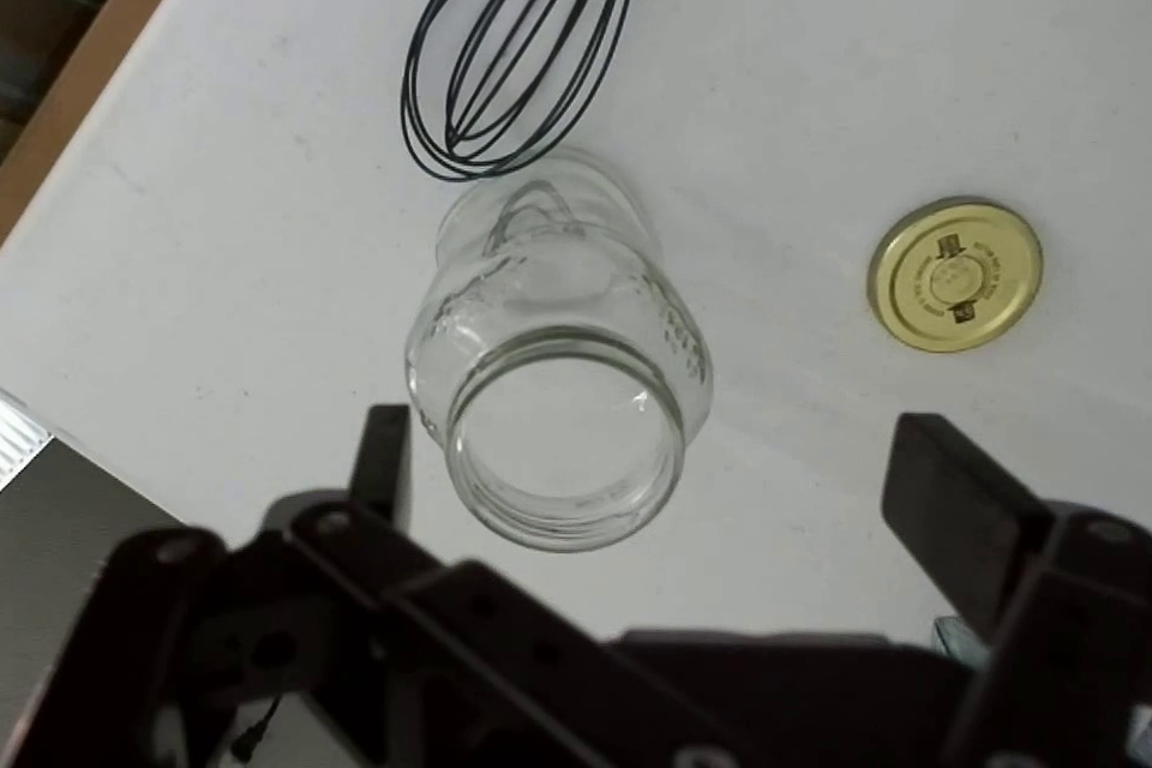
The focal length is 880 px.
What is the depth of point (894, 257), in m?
0.357
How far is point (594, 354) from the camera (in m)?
0.223
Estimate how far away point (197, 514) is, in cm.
44.4
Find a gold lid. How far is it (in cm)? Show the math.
Position in the image: (957, 276)
Endpoints: (868, 274), (1041, 274)
Size in pixels = 1041 − 868 = 173 px
Physical size ≈ 6.8 cm
Distance from the camera = focal length × physical size ÷ size in pixels = 880 × 6.8 ÷ 173 = 34.6 cm
